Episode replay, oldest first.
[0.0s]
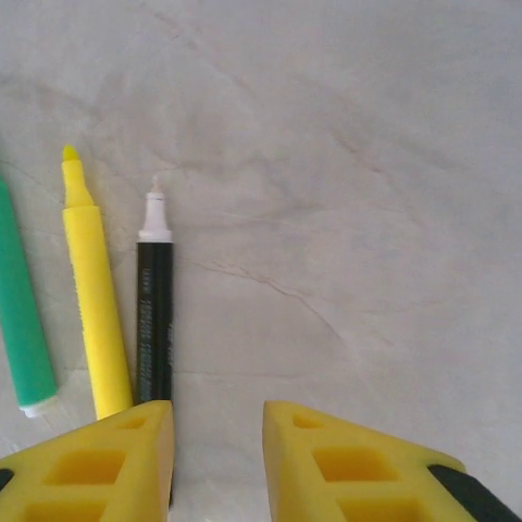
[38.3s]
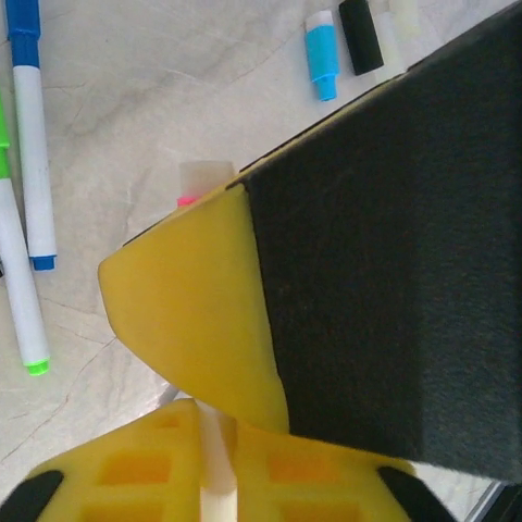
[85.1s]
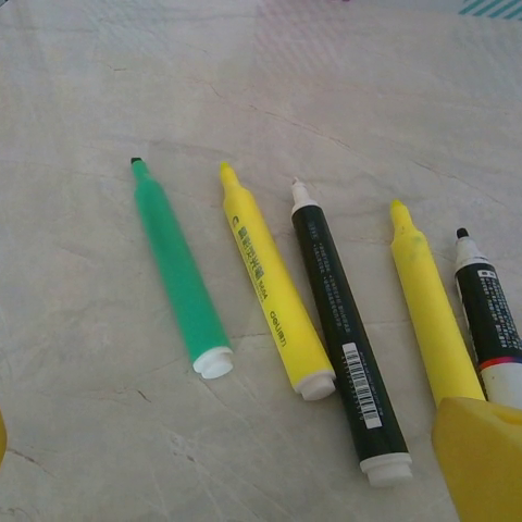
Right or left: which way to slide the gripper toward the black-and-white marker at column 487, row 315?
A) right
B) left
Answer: A
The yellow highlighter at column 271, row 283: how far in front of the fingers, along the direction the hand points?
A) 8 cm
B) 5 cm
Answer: A
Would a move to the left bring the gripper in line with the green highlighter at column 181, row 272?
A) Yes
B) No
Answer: A
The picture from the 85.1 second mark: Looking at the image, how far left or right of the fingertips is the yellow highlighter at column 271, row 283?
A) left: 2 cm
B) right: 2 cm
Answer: B
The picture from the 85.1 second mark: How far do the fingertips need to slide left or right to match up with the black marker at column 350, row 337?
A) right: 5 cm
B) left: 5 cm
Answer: A
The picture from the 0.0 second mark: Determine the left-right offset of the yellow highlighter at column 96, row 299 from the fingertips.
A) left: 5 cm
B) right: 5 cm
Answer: A
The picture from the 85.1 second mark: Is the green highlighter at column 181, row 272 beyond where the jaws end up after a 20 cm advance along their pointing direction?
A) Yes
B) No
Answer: B
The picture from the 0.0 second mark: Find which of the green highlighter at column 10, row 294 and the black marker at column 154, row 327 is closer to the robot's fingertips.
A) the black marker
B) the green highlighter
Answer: A
